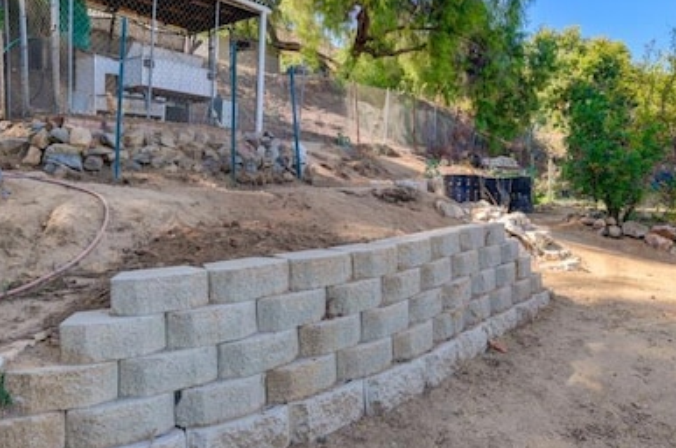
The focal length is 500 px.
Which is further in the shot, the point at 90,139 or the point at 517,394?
the point at 90,139

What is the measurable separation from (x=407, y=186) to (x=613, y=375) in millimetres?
4194

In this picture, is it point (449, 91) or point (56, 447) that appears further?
point (449, 91)

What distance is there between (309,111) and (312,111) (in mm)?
111

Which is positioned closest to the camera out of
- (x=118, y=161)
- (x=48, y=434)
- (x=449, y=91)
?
(x=48, y=434)

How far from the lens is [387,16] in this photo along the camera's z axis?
12.1 metres

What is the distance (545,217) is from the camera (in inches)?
416

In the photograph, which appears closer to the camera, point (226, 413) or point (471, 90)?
point (226, 413)

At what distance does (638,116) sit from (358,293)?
8732 mm

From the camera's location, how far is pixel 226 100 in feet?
31.8

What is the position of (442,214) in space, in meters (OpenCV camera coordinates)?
(1.29, -0.14, 6.38)

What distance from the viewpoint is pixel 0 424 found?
5.73 ft

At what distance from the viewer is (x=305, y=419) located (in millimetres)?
2438

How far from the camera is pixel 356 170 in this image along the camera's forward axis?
30.3 feet

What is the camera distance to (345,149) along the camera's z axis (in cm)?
1126

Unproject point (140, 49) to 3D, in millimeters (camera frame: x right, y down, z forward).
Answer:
(-3393, -2998, 8164)

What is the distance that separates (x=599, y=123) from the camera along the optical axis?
9.04 meters

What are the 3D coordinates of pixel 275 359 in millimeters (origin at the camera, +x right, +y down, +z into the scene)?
(-303, 639, 2382)

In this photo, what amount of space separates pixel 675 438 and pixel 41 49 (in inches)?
307

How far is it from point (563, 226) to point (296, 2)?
8.07 m

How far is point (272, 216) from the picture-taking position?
413 cm

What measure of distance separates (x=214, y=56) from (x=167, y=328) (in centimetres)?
766

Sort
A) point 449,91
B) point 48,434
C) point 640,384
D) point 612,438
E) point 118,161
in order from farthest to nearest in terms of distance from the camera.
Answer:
point 449,91 > point 118,161 > point 640,384 > point 612,438 > point 48,434
